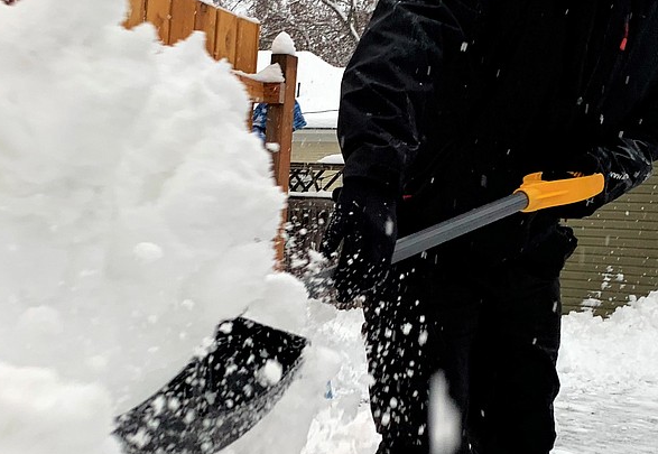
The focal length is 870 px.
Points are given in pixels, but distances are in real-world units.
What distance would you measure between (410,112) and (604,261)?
926cm

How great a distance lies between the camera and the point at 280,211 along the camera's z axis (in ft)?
5.49

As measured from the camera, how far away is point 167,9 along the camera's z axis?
4339 mm

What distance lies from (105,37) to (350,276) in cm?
73

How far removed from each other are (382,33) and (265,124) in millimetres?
3065

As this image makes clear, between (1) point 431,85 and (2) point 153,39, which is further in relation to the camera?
(1) point 431,85

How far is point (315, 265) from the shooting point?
1.97 metres

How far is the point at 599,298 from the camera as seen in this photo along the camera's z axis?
10563 mm

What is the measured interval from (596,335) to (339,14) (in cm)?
1868

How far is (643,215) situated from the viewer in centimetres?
1045

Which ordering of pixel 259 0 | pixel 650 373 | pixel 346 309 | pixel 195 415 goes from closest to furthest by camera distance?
pixel 195 415 < pixel 346 309 < pixel 650 373 < pixel 259 0

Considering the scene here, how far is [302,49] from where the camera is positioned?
93.1 ft

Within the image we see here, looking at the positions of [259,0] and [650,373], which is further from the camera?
[259,0]

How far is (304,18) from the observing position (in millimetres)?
27533

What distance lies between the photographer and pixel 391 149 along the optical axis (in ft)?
5.90

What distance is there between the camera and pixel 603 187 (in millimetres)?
2269

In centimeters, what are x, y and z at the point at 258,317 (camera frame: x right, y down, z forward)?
(-15, 19, 181)

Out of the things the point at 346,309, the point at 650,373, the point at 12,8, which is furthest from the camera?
the point at 650,373

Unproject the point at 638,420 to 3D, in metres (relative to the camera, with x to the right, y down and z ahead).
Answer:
(1.75, 1.11, 5.23)

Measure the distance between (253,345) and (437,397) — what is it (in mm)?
483

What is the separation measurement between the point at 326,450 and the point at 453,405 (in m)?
1.30

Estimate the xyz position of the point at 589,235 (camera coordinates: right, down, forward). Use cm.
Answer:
(305, 10, 1077)

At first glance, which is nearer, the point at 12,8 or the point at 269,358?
the point at 12,8
